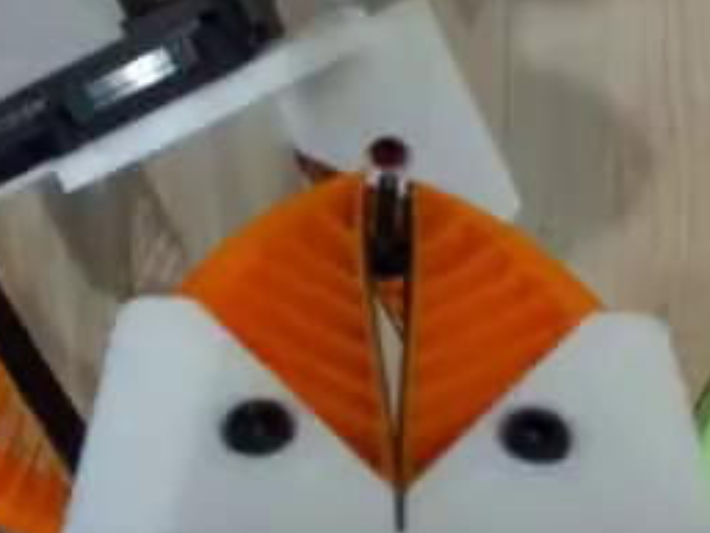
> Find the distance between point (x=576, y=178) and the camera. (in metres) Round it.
0.41 m
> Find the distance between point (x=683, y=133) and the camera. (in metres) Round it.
0.40 m
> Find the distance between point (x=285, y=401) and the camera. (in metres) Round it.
0.14 m
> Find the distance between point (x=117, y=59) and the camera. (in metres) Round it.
0.21 m
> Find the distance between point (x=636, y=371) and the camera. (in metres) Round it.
0.15 m
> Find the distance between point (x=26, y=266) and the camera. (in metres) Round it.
0.43 m
